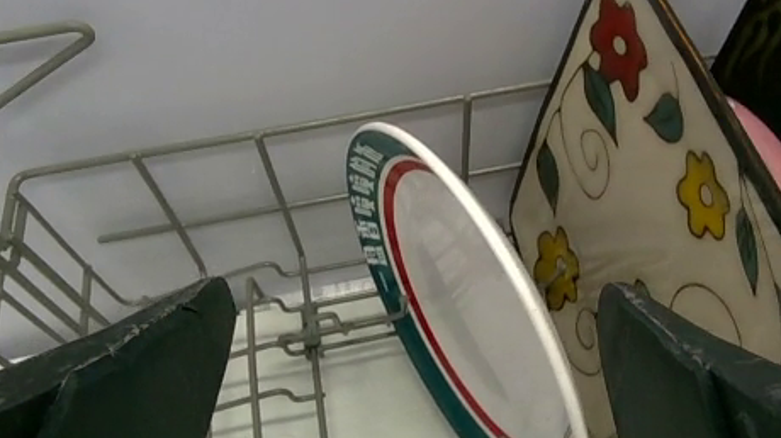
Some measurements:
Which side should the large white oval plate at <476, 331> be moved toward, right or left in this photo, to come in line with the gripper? left
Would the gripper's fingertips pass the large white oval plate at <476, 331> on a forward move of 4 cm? no
